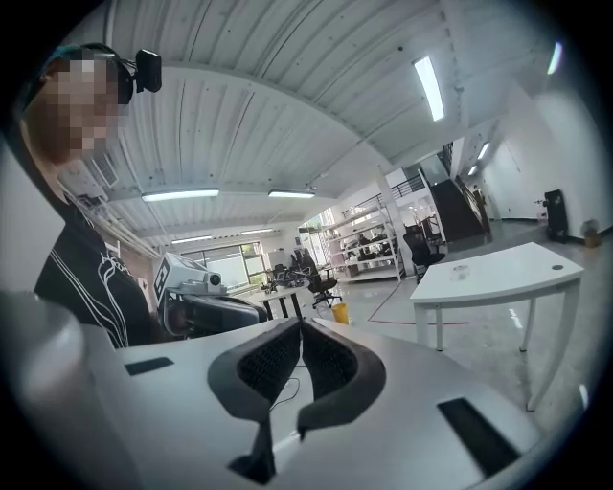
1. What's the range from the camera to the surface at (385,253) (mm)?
3523 millimetres
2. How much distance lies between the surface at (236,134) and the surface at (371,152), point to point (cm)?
254.3 centimetres
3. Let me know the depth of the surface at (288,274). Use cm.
203.1 centimetres
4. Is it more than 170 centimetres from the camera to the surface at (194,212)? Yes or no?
Yes
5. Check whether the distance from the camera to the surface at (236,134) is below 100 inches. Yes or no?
Yes
